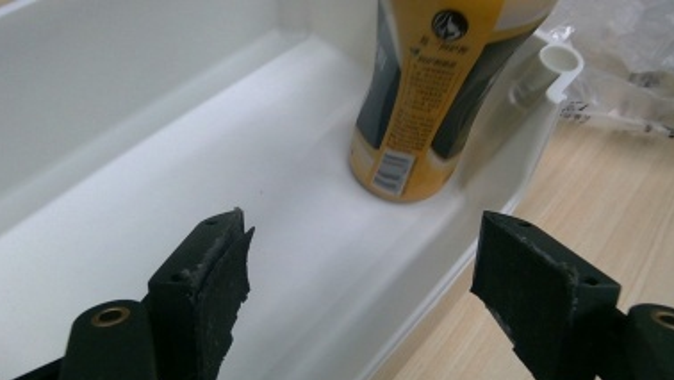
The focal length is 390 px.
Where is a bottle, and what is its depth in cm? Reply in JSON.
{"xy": [432, 99], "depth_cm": 15.1}
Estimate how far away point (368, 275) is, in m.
0.202
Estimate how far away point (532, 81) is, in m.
0.173
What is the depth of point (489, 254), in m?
0.094
